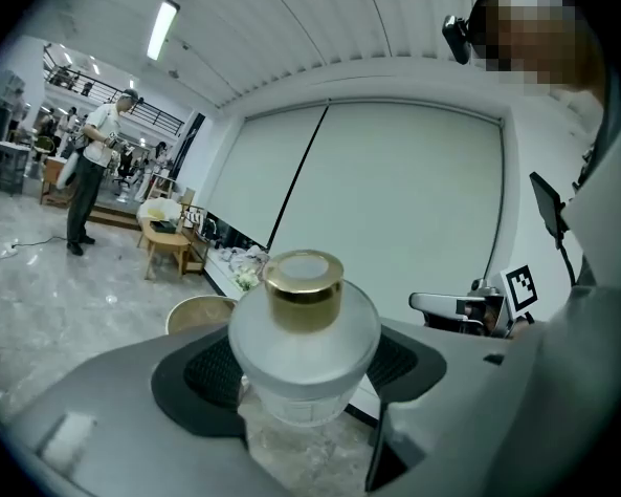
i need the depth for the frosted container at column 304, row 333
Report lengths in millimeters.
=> 55 millimeters.
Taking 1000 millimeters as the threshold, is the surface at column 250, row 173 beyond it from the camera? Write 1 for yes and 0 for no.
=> 1
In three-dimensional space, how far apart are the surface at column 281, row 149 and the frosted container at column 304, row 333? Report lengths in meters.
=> 2.126 meters.
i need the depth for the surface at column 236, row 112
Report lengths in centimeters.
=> 217.8 centimeters.
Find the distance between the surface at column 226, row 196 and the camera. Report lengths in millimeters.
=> 2181 millimeters.
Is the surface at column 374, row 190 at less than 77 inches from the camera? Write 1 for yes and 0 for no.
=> 1
